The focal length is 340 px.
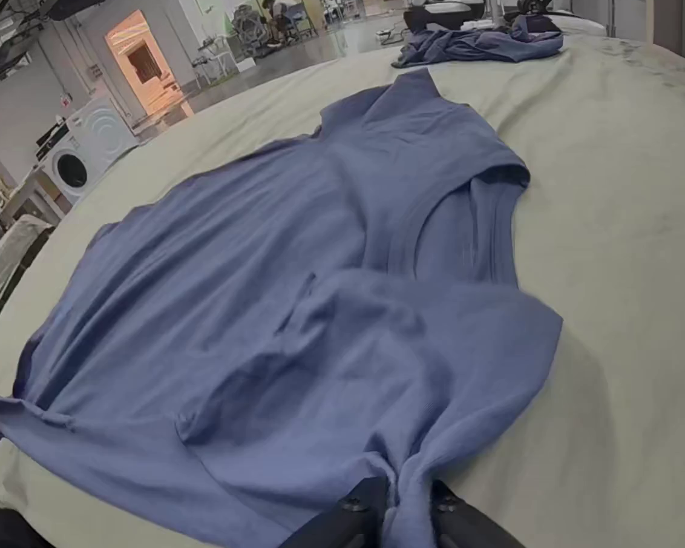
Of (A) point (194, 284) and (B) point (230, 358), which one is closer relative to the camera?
(B) point (230, 358)

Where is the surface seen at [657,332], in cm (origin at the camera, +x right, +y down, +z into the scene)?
(18.1, 2.5, 14.1)

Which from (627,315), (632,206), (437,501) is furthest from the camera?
(632,206)

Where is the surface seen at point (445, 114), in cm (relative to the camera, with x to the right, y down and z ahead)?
(11.1, -19.1, 37.0)

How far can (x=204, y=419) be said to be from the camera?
182 mm

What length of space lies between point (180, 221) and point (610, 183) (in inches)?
18.19

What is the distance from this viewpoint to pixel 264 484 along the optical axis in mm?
144

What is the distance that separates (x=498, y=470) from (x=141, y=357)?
293mm

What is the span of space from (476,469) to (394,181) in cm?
23.9

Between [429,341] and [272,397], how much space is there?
9.2 centimetres

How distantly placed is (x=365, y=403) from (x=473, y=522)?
0.095 meters

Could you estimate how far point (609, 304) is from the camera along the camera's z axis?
0.165 m

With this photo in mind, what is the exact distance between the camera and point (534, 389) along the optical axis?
0.429 feet

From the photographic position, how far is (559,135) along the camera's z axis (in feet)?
1.001

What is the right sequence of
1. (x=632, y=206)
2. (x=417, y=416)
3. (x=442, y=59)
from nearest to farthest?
(x=417, y=416) < (x=632, y=206) < (x=442, y=59)

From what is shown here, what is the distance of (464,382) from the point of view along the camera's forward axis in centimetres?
13.9

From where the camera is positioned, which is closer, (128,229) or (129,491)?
(129,491)

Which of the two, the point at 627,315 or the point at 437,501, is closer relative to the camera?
the point at 437,501

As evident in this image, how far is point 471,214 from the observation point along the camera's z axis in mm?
246

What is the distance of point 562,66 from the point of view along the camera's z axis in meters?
0.479

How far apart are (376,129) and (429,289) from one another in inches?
11.10

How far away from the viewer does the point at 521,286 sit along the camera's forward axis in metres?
0.195

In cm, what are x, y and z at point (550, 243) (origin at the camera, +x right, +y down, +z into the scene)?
(14.2, -2.7, 21.0)
